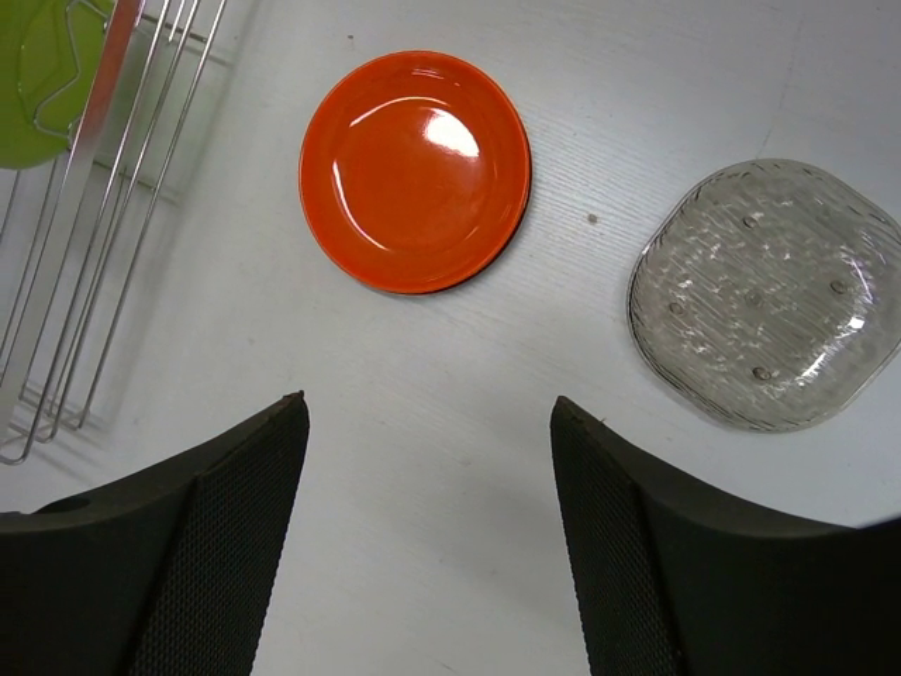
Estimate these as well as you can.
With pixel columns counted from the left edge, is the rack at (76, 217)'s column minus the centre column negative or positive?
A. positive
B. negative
B
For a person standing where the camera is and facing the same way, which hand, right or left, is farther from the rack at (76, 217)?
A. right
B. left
A
